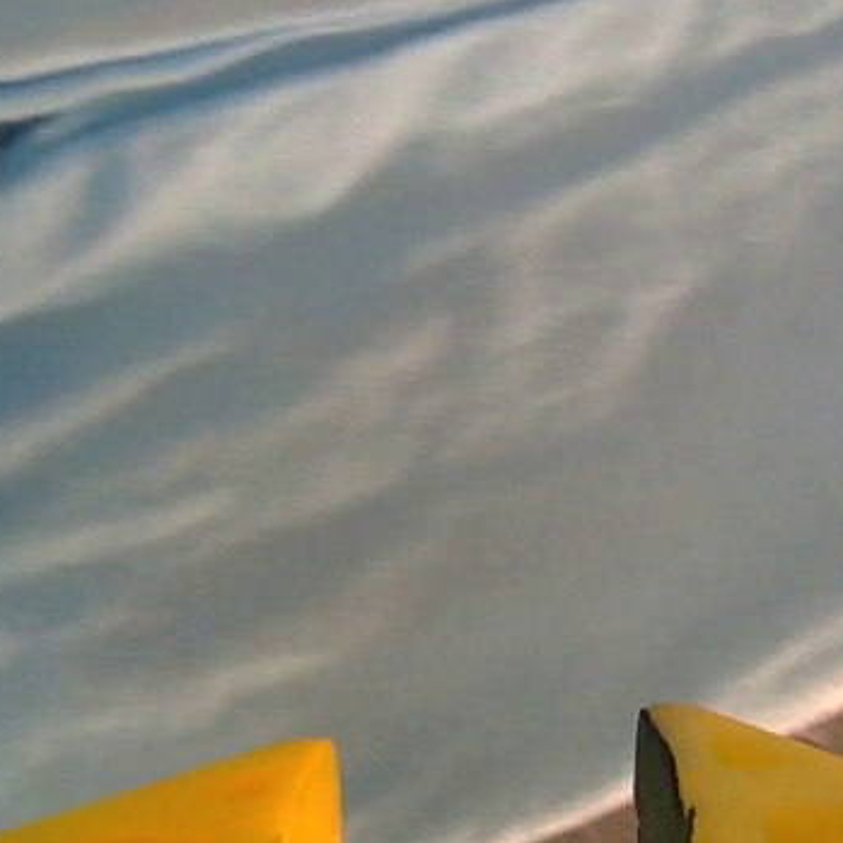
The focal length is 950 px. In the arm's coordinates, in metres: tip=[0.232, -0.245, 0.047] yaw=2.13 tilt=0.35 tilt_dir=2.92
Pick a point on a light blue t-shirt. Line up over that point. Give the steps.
Light blue t-shirt: at (486, 307)
Going straight down, the gripper lands at: (420, 612)
Error right in the picture ≈ 0.010 m
Error up in the picture ≈ 0.040 m
Picture right, in the arm's axes = (cos(yaw), sin(yaw)) = (cos(2.13), sin(2.13)) = (-0.531, 0.848)
Picture up, in the arm's axes = (-sin(yaw), cos(yaw)) = (-0.848, -0.531)
Move = error right · picture right + error up · picture up = 0.010 · (-0.531, 0.848) + 0.040 · (-0.848, -0.531) = (-0.039, -0.013) m
Goal = tip + move = (0.232, -0.245) + (-0.039, -0.013) = (0.193, -0.258) m
Distance to move = √((-0.039)² + (-0.013)²) = 0.041 m
Lined up before moving (within 0.02 m)? 0.041 ≥ 0.02, so no
